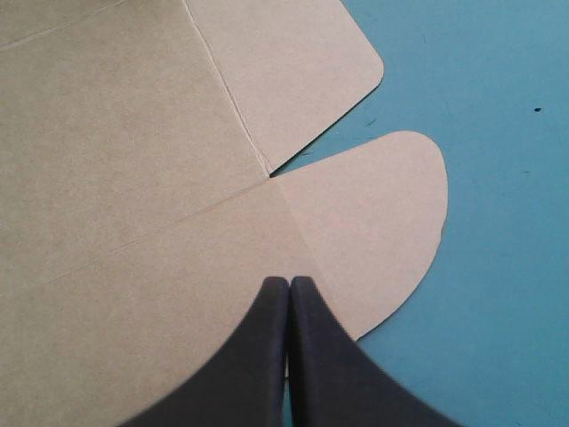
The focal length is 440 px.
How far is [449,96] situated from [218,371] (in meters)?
0.231

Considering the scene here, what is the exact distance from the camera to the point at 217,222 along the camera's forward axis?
0.234 m

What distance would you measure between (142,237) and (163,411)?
0.180 m

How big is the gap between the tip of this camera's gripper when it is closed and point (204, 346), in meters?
0.103

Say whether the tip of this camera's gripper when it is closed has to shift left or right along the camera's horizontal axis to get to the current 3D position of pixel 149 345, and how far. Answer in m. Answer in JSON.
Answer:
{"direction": "left", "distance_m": 0.065}

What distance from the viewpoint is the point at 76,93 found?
27.1cm

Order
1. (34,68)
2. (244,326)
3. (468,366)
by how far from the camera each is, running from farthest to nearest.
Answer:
(34,68)
(468,366)
(244,326)

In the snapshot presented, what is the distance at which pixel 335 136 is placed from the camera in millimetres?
255

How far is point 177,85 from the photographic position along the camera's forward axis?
27.1 cm

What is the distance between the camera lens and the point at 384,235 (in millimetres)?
228

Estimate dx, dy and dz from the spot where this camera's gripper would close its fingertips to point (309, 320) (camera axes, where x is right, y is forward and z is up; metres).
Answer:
(0.004, -0.029, 0.005)

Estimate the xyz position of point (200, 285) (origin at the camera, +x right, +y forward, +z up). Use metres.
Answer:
(-0.042, 0.220, -0.046)

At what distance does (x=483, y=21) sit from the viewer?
28.0 centimetres

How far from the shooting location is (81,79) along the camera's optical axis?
0.275 metres

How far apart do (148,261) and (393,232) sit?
127mm

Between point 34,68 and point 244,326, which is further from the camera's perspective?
point 34,68

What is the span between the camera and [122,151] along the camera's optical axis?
0.253 metres

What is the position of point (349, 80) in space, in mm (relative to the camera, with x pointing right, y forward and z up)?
(40, 268, 68)

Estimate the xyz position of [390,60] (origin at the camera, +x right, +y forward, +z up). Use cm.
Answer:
(6.7, 27.4, 8.3)

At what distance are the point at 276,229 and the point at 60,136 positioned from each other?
0.140 meters

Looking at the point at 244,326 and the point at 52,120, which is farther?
the point at 52,120

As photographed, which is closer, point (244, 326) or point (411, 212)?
point (244, 326)

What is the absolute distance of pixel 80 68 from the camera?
0.278 m

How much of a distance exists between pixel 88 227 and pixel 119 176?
0.032m

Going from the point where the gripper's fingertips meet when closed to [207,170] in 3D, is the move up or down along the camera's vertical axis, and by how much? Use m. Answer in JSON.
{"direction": "up", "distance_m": 0.045}

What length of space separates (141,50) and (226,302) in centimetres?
17.2

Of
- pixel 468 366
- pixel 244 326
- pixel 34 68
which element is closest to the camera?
pixel 244 326
